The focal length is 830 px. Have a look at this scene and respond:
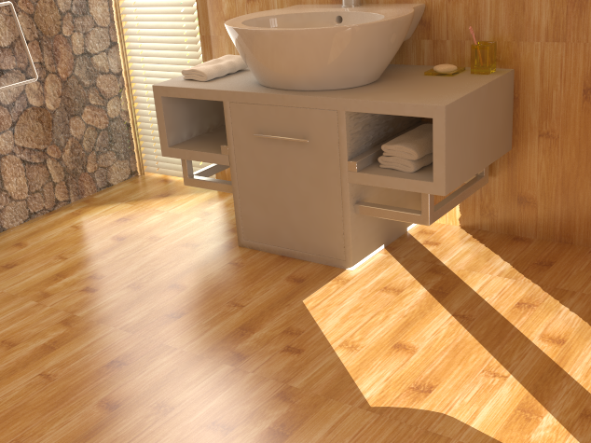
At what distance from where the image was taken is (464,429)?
6.18 ft

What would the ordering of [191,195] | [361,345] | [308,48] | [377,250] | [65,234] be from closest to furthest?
[361,345]
[308,48]
[377,250]
[65,234]
[191,195]

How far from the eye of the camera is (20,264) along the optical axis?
9.78 feet

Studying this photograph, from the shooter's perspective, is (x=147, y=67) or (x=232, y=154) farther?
(x=147, y=67)

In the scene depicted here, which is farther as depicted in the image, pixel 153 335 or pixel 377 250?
pixel 377 250

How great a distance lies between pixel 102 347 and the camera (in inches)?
92.5

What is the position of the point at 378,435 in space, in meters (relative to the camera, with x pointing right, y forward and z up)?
(0.19, 1.88, -0.49)

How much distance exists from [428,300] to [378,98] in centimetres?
62

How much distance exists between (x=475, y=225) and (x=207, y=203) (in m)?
1.12

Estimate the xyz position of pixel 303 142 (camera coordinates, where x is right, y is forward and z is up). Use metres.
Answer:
(0.02, 2.66, 0.25)

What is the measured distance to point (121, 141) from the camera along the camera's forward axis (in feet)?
12.3

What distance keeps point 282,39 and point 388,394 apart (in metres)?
1.14

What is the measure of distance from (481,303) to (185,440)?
3.30ft

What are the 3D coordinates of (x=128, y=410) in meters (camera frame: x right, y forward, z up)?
(-0.42, 2.03, -0.47)

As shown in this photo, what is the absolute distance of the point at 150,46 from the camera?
11.8 ft

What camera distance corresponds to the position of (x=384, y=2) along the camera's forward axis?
9.50 ft

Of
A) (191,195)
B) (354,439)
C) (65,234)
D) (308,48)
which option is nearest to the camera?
(354,439)

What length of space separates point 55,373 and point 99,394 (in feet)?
0.63

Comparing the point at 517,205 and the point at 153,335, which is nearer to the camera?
the point at 153,335

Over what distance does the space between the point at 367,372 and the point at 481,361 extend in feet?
0.96

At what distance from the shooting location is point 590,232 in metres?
2.75

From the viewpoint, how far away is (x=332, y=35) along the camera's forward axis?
250 centimetres

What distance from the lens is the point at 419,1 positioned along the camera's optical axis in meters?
2.82
